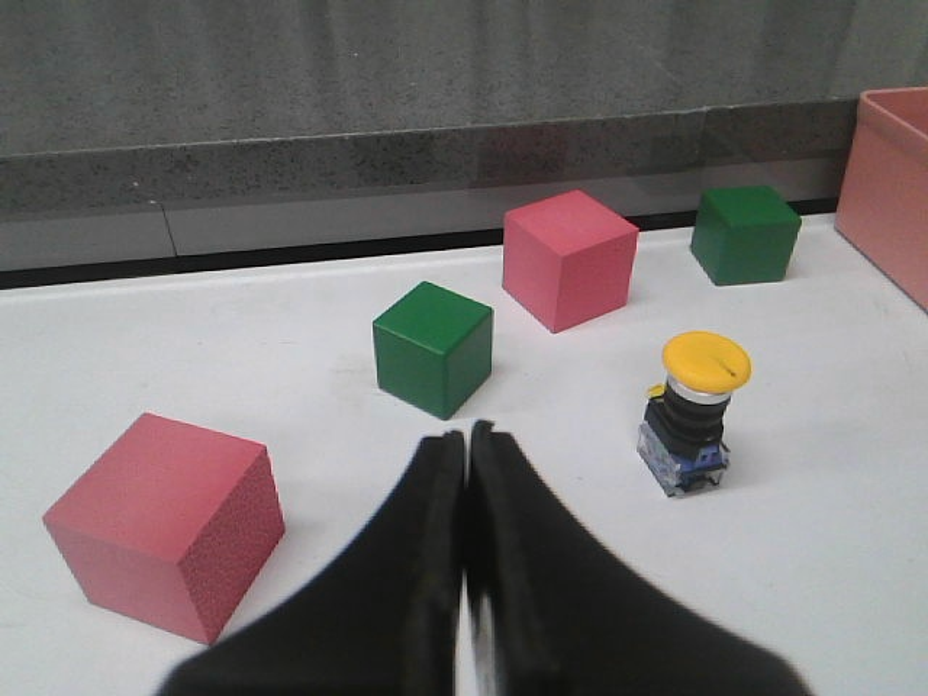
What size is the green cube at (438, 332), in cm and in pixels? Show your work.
Real span ≈ 6.6 cm
Edge pixels: (406, 401), (456, 295)
Apparent span = √((456 - 406)² + (401 - 295)²) = 117 px
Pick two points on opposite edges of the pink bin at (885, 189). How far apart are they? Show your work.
Real span ≈ 12.2 cm
Edge pixels: (881, 90), (881, 270)
Apparent span = 270 - 90 = 180 px
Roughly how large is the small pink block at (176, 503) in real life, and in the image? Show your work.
Real span ≈ 8.4 cm
Edge pixels: (109, 608), (221, 434)
Apparent span = √((221 - 109)² + (608 - 434)²) = 207 px
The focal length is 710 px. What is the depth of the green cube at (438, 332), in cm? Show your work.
Depth = focal length × real span / apparent span = 710 × 6.6 / 117 = 40.1 cm
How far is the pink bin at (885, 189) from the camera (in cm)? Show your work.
Depth = focal length × real span / apparent span = 710 × 12.2 / 180 = 48.1 cm
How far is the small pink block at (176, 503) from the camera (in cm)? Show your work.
Depth = focal length × real span / apparent span = 710 × 8.4 / 207 = 28.8 cm
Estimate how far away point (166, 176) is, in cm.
45.5
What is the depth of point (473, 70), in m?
0.549
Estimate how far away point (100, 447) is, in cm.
37.8
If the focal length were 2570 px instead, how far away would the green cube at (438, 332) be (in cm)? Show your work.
Depth = focal length × real span / apparent span = 2570 × 6.6 / 117 = 145.0 cm
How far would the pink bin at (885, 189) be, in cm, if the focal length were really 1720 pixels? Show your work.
Depth = focal length × real span / apparent span = 1720 × 12.2 / 180 = 116.6 cm
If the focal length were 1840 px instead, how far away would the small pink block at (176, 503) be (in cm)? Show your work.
Depth = focal length × real span / apparent span = 1840 × 8.4 / 207 = 74.7 cm
